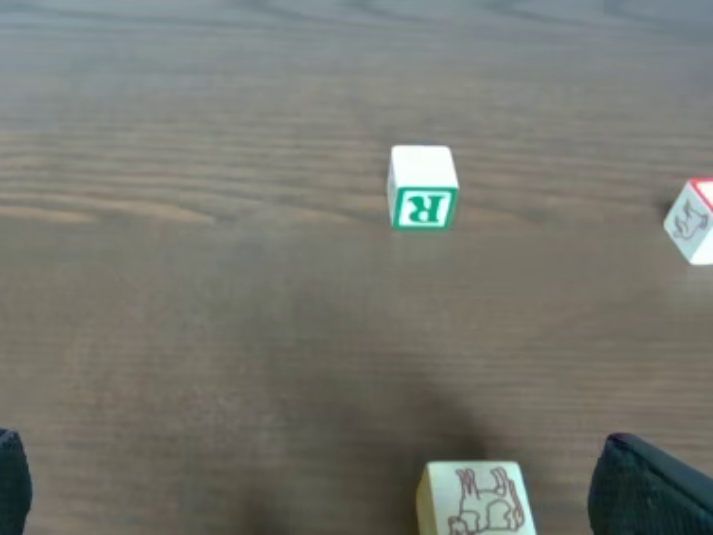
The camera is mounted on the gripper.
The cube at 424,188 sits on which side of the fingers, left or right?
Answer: right
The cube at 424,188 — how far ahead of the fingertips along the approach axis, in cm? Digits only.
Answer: 21
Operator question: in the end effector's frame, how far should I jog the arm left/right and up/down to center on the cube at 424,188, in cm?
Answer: right by 6, down by 3
